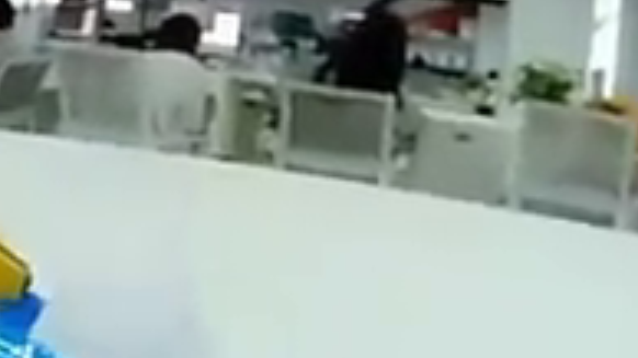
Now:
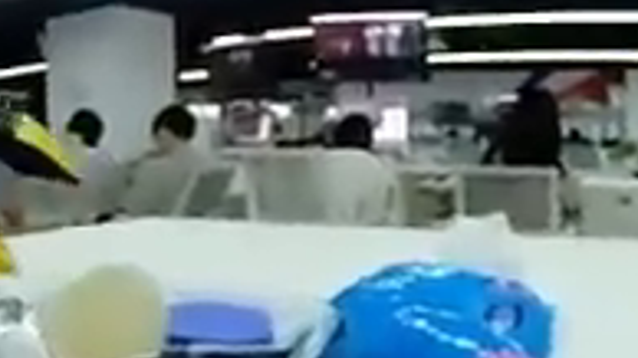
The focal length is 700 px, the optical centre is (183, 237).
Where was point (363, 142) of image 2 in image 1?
[187, 46]
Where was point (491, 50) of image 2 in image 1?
out of view
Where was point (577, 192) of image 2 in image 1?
[413, 119]
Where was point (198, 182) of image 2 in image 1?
[7, 74]
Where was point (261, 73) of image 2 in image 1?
out of view
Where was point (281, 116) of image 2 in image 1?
[116, 11]
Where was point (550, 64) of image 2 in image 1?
out of view
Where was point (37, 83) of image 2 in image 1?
out of view
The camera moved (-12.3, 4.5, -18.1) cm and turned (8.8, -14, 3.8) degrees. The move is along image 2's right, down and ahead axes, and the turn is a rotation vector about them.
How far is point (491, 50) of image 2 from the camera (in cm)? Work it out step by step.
Match in image 1: out of view, so can't triangulate
Depth by eye ~ 507.1 cm
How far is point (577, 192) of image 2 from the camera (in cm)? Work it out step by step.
Match in image 1: (413, 119)
Lens distortion: too large to triangulate
Depth by eye ~ 273.6 cm
